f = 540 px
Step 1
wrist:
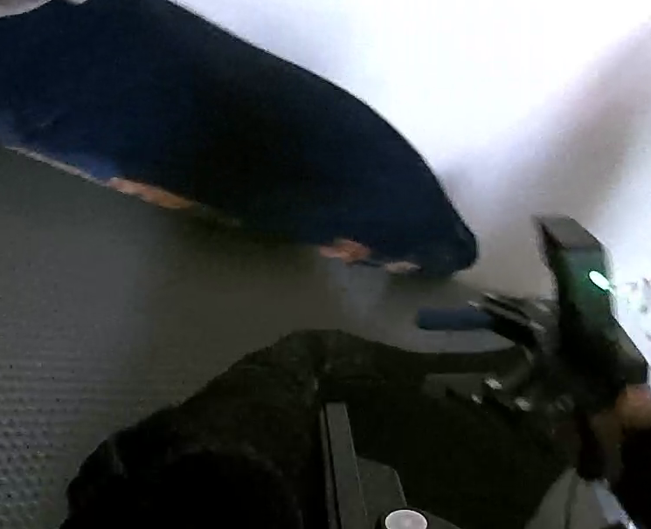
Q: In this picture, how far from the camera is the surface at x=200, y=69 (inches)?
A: The depth is 11.6 inches.
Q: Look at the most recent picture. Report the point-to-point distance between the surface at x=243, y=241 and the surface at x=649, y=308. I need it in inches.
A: I'd say 49.8 inches.
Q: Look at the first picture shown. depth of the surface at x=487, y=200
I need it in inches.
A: 27.3 inches.
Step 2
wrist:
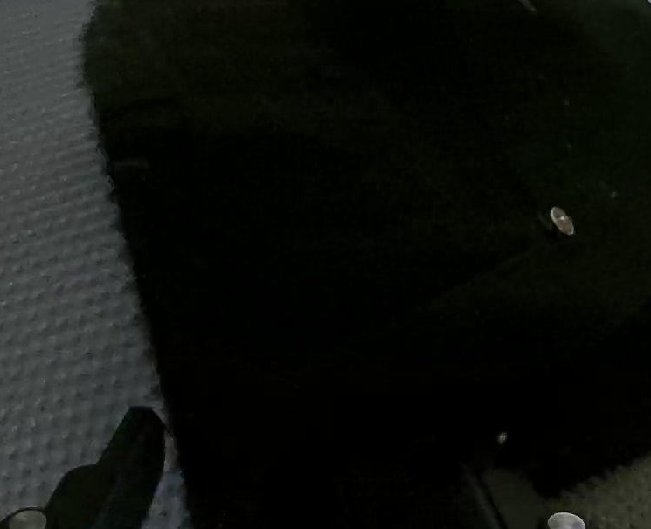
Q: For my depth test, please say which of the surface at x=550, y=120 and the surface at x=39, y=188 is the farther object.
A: The surface at x=550, y=120 is more distant.
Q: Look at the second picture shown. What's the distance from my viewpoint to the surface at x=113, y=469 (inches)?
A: It's about 3.6 inches away.
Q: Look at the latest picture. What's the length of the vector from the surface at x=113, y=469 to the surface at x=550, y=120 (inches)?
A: Close to 8.3 inches.
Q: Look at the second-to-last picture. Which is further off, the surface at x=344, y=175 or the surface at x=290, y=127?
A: It's the surface at x=344, y=175.
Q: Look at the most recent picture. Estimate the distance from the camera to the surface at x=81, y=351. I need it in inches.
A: About 6.1 inches from the camera.
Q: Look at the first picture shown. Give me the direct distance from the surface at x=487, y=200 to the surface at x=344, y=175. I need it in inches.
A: Around 13.5 inches.
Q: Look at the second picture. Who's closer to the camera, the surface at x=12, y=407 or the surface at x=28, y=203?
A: The closer one is the surface at x=12, y=407.
